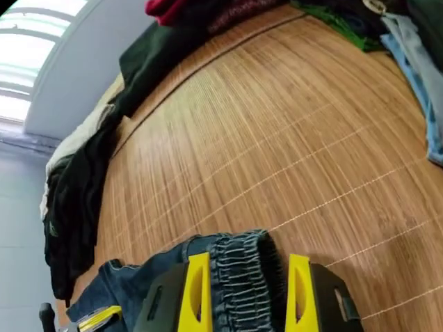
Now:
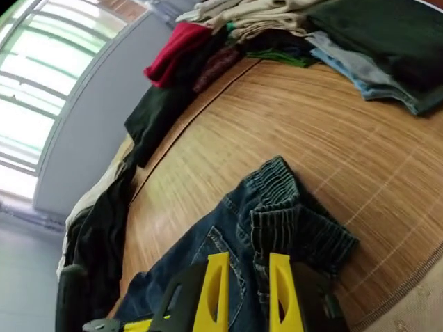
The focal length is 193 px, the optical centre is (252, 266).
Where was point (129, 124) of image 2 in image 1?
[123, 60]
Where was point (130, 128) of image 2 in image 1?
[124, 65]
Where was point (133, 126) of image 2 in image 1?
[127, 63]
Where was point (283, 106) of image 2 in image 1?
[311, 104]
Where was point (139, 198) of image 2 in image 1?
[120, 156]
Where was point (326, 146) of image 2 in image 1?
[343, 214]
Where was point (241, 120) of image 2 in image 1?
[248, 101]
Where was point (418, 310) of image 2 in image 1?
out of view
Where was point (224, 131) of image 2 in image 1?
[222, 110]
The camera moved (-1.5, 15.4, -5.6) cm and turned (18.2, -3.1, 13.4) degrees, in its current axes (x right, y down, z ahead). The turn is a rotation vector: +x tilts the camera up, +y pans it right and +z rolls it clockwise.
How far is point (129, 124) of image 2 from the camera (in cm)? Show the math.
Match in image 1: (123, 60)
Lens distortion: too large to triangulate
Estimated depth ≈ 57.0 cm
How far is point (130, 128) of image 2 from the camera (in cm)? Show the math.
Match in image 1: (124, 65)
Lens distortion: too large to triangulate
Estimated depth ≈ 56.6 cm
